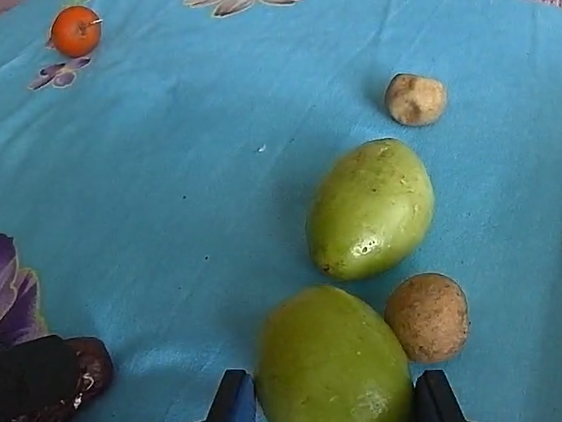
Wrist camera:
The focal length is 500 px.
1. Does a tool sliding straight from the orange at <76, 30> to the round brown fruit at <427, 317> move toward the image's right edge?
yes
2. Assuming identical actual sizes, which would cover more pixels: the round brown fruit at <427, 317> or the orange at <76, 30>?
the round brown fruit
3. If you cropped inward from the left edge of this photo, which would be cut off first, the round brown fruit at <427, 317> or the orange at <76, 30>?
the orange
